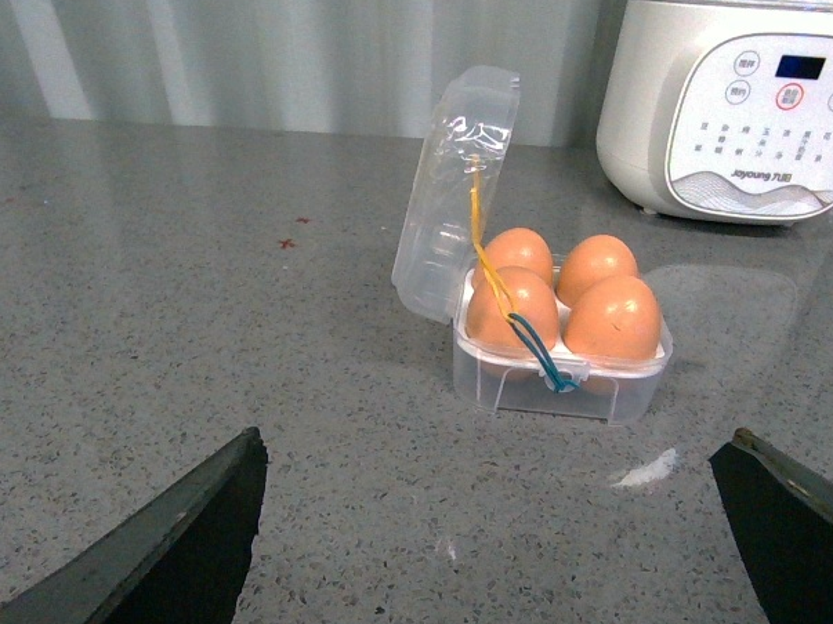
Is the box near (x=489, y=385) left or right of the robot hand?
Easy: right.
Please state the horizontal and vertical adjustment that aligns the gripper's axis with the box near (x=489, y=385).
Move the gripper 13 mm right and 78 mm down.
